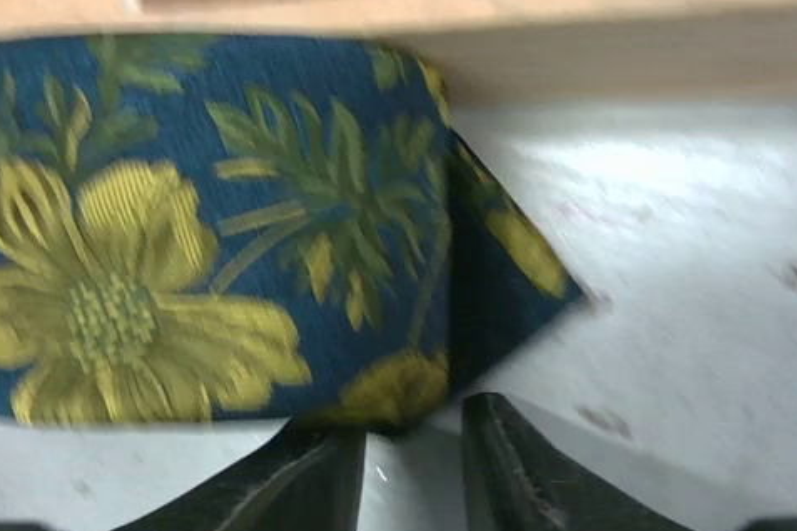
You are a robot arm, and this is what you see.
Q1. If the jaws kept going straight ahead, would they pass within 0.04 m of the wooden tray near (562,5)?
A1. no

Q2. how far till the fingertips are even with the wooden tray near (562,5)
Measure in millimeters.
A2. 10

